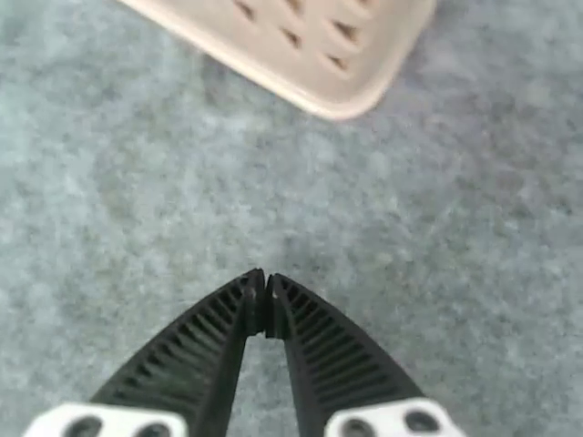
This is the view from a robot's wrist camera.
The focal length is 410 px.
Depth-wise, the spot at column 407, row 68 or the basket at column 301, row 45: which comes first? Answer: the basket at column 301, row 45
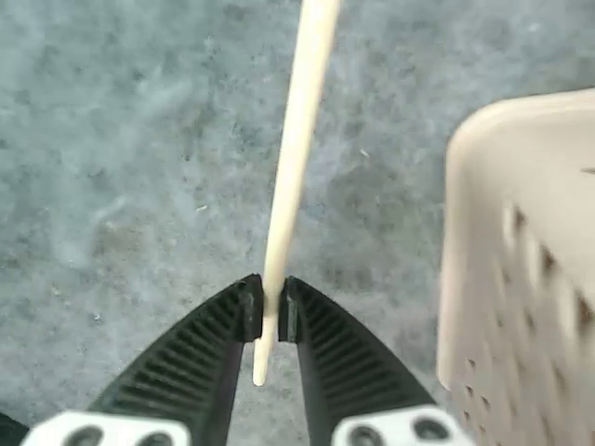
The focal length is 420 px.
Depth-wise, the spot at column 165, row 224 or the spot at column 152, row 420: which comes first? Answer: the spot at column 152, row 420
